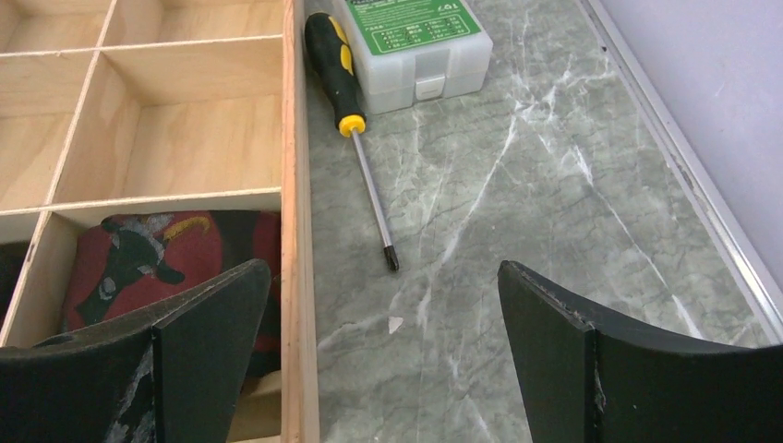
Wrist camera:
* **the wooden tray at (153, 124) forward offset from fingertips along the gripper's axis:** 0.138 m
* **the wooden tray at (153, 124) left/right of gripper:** left
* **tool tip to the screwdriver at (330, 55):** 0.182 m
